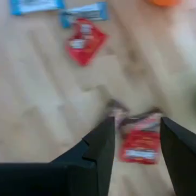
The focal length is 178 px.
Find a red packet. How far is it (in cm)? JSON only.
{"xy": [139, 144], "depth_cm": 34.9}
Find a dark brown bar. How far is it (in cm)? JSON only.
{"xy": [117, 109], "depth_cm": 33.5}
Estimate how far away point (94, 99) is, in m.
0.350
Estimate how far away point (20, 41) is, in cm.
33.1
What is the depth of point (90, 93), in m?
0.349
